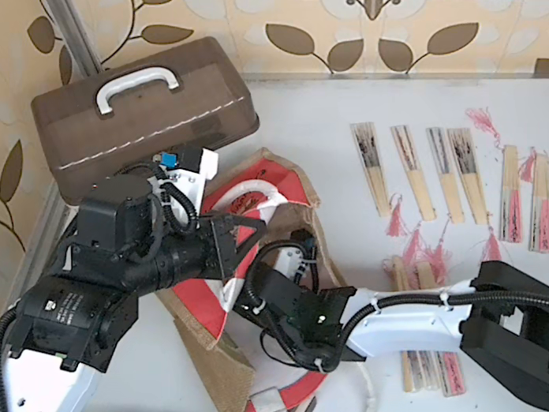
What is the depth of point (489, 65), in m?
1.236
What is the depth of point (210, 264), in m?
0.606
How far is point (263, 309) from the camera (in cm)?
67.0
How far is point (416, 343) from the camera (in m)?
0.565
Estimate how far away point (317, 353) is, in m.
0.657
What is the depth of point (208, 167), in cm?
63.9
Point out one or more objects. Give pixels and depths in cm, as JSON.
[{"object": "folding fan black print", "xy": [363, 134], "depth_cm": 112.1}, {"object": "brown toolbox with white handle", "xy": [194, 99], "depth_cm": 91.0}]
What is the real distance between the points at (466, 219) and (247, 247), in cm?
47.7
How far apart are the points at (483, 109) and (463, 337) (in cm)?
71.7
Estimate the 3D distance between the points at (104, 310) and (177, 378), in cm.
38.4
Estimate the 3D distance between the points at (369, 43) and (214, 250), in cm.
70.5
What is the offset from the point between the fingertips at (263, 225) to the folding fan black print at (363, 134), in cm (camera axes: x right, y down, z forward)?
13.9, -11.0, 42.5
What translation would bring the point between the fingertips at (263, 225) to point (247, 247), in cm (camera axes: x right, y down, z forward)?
-1.5, 2.1, -3.1
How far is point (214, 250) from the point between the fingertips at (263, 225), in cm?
10.7
